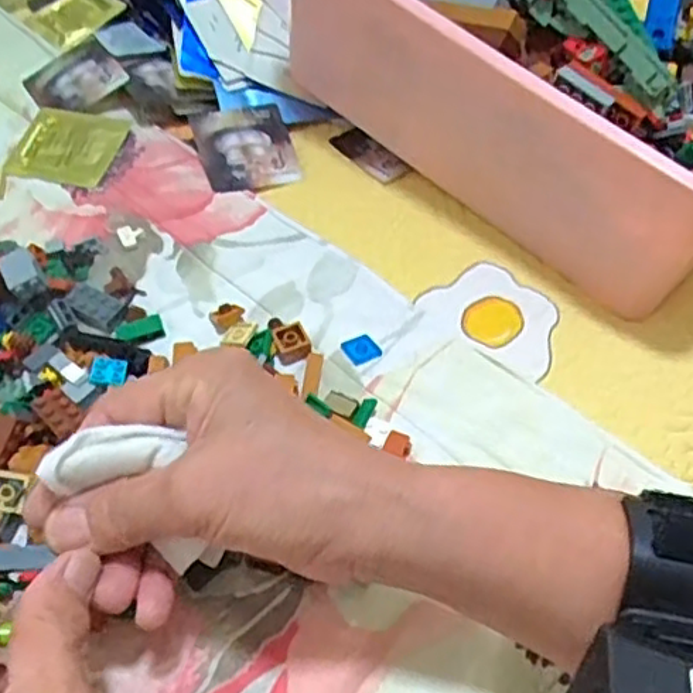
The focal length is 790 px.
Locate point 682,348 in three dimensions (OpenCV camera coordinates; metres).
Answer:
(0.180, 0.001, 0.424)

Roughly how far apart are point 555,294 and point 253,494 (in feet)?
0.834

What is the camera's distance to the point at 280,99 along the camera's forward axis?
1.722 feet

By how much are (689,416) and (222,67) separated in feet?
1.171

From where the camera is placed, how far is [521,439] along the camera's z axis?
1.215 ft

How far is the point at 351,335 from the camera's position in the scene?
41.5cm

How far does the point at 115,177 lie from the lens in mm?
491

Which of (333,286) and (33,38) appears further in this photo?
(33,38)

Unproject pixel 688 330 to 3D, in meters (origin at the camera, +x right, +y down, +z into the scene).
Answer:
(0.188, -0.009, 0.434)

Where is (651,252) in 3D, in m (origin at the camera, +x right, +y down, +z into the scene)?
(0.153, -0.047, 0.397)

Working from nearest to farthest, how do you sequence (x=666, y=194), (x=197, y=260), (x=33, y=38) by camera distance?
(x=666, y=194)
(x=197, y=260)
(x=33, y=38)

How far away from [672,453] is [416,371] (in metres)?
0.129

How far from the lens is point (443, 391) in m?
0.388

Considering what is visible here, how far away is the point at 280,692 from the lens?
303 mm

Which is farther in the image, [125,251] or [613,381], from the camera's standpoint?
[125,251]

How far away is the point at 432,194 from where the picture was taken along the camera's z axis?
19.16 inches

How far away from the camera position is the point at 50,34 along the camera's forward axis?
1.939 feet

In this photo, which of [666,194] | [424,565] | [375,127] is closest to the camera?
[424,565]

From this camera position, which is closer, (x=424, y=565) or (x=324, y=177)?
(x=424, y=565)

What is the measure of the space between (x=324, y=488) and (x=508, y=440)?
146 millimetres

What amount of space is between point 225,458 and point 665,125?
293mm

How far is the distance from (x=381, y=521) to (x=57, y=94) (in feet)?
1.367

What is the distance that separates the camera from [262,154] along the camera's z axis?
0.502m
